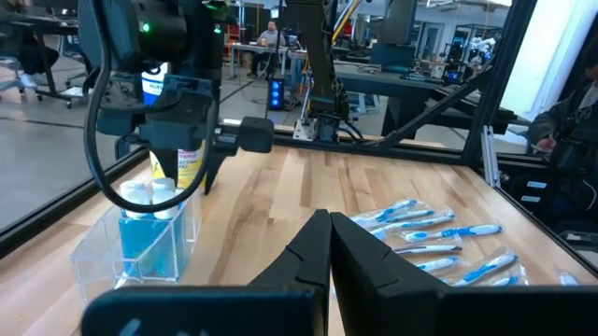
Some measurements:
Prompt: How far does the toothbrushing station at (141, 245) sit from the spot at pixel (359, 285)? Measure in m. Number only.
Response: 0.304

Prompt: Distance of the spot at pixel (359, 285) from the lens? Measure in m. Number only.
Response: 0.068

Prompt: Compute the norm of the vector from the spot at pixel (258, 201) to the spot at pixel (92, 146). Measure in m. Number only.
Response: 0.291

Prompt: Where along the depth axis is the toothbrushing station at (141, 245), counting from the camera? Measure in m. Number only.
Response: 0.309

Prompt: How much distance separates the camera from the spot at pixel (258, 201)? Measure in m. Number only.
Response: 0.499

Prompt: The spot at pixel (174, 310) and the spot at pixel (452, 259): which of them is farther from the lens?
Response: spot at pixel (452, 259)

Prompt: depth of the spot at pixel (391, 274)
Measure in m. Number only.
Response: 0.062

